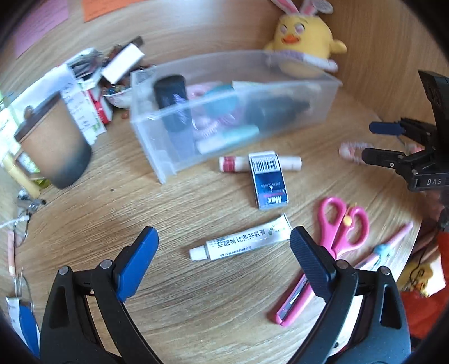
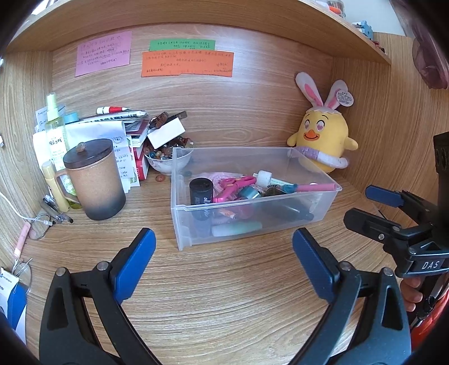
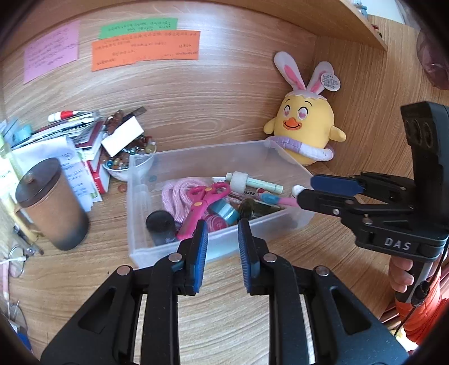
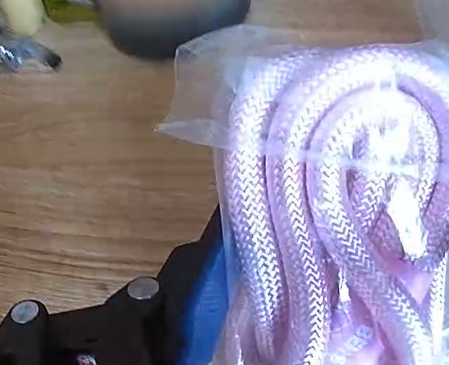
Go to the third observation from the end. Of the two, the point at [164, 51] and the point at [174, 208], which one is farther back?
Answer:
The point at [164, 51]
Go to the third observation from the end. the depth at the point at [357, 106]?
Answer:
12.9 inches
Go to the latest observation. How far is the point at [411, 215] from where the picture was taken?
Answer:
3.6 inches
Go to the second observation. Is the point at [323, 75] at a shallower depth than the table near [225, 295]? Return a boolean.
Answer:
False
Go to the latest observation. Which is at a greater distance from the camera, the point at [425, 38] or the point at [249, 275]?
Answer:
The point at [425, 38]
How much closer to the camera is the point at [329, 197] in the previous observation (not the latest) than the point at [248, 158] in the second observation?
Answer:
8.7 inches
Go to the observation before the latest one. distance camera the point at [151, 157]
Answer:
9.6 inches
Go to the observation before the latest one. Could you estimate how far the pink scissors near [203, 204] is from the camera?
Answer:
7.7 inches
